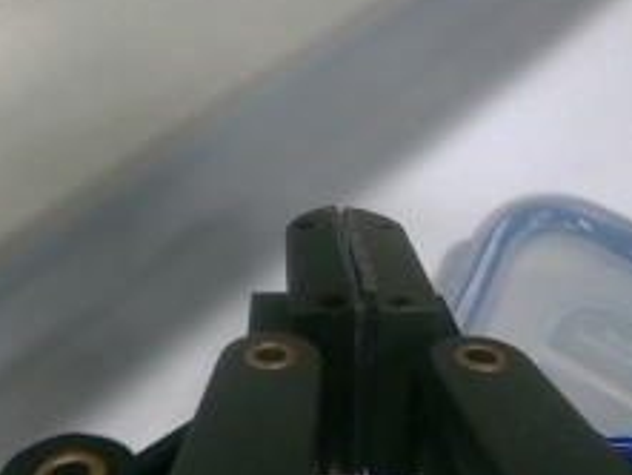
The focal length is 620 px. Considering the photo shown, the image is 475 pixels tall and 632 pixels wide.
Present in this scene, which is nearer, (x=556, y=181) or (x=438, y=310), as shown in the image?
(x=438, y=310)

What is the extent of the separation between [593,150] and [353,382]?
0.493 feet

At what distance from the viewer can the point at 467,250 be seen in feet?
0.575

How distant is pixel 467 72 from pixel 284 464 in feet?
0.587

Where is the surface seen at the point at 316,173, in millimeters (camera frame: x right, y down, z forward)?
(0, -18, 182)

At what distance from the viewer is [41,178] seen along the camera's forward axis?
15.0cm

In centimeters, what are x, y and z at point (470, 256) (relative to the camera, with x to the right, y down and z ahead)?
(4.3, 0.5, 17.5)

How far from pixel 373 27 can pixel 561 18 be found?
0.074 m

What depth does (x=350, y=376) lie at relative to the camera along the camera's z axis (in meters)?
0.086

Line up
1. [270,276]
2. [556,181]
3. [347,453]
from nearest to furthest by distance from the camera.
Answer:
[347,453] < [270,276] < [556,181]

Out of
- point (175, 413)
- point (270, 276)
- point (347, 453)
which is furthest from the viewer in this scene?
point (270, 276)

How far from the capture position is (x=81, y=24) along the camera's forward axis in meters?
0.178

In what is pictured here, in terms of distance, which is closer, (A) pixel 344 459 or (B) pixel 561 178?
(A) pixel 344 459

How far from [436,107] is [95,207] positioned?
10.9 cm

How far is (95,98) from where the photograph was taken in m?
0.165

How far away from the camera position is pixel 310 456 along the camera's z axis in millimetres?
61

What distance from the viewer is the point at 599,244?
0.599 ft

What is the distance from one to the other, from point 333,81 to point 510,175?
6.3 centimetres

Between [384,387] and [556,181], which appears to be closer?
[384,387]

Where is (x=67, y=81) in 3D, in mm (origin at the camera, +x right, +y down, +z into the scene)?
(-66, -41, 166)

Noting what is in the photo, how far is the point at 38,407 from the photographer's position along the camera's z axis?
13.7cm

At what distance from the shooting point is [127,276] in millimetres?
157

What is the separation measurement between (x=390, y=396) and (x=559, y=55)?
0.581 feet
